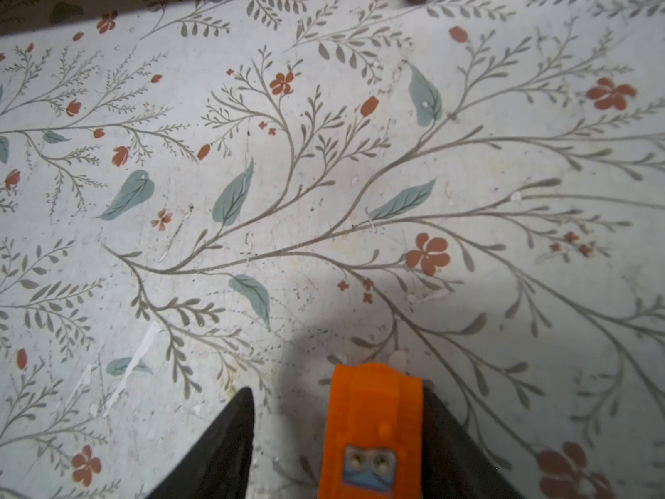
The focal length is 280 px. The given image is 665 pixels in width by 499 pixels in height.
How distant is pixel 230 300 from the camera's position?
0.122 m

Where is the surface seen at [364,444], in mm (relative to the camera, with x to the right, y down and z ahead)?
(9, 51, 79)

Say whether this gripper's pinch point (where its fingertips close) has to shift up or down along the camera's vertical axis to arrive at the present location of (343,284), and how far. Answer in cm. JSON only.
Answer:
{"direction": "up", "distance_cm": 3.5}

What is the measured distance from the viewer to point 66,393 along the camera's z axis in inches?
5.11

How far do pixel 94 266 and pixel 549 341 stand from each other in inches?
7.81

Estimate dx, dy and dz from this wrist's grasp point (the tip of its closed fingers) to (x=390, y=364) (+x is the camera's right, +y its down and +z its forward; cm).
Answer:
(2.1, -0.9, 0.7)

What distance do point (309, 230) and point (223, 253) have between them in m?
0.041

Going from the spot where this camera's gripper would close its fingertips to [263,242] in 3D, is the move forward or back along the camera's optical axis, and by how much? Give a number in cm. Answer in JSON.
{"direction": "forward", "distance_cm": 2.8}

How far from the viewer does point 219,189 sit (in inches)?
5.31

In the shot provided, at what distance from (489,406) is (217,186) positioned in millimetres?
139

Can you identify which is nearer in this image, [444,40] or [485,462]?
[485,462]

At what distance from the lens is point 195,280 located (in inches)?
5.02

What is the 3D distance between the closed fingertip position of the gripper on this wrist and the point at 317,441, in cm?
1.9

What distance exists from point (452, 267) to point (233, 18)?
0.173m

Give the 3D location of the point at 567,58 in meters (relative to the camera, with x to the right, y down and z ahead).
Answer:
(0.096, -0.073, 0.111)

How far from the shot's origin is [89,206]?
0.495 feet

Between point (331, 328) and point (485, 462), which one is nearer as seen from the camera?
point (485, 462)

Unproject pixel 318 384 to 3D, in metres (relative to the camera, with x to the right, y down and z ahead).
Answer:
(-0.005, 0.047, 0.107)

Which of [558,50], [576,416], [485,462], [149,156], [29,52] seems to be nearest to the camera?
[485,462]

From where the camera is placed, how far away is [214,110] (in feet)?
0.479

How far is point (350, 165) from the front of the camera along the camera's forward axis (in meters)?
0.122

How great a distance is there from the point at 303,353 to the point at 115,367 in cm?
8.8

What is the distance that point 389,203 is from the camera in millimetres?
115

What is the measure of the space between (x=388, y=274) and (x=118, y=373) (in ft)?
0.410

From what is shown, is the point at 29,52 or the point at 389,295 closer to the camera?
the point at 389,295

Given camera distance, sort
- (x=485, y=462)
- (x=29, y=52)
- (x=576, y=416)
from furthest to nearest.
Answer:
(x=29, y=52), (x=576, y=416), (x=485, y=462)

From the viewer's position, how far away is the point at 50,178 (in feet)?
0.532
